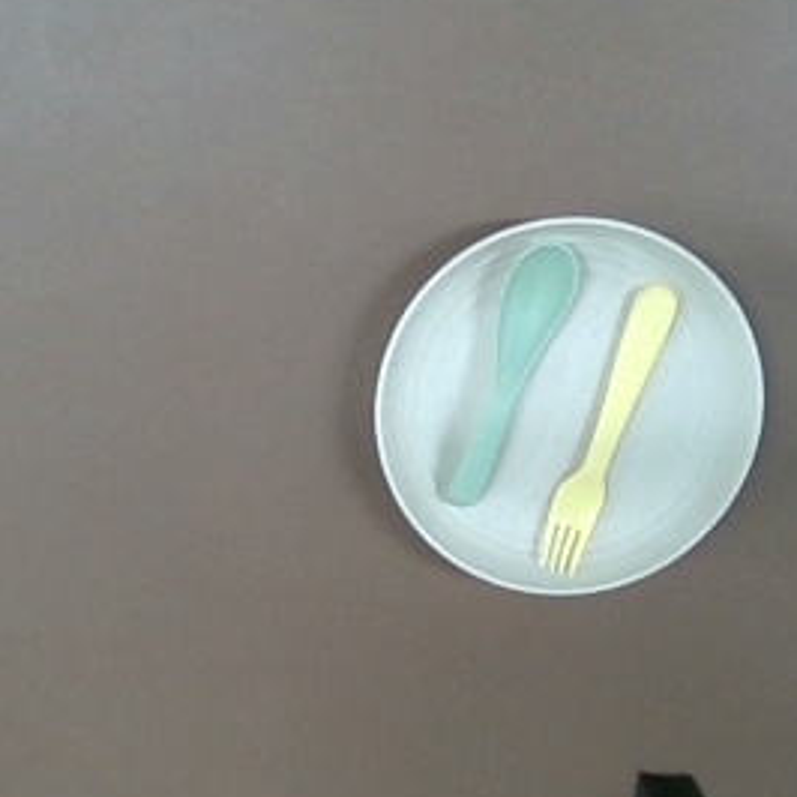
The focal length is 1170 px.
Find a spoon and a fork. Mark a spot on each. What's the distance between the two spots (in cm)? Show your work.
Spoon: pixel (540, 289), depth ~ 59.3 cm
Fork: pixel (579, 498), depth ~ 62.2 cm
Offset across the image ~ 11.2 cm
Depth offset = 62.2 - 59.3 = 2.9 cm
Total distance = sqrt(offset across the image**2 + depth offset**2) = sqrt(11.2**2 + 2.9**2) = 11.6 cm
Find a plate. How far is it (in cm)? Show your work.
Position in the image: (687, 453)
Edge pixels: (376, 405), (762, 405)
Size in pixels = 762 - 376 = 386 px
True size ~ 20.1 cm
Distance from the camera = focal length * true size / size in pixels = 1170 * 20.1 / 386 = 60.9 cm
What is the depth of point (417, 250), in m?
0.599
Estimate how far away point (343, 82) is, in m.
0.578
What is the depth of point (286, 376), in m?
0.612
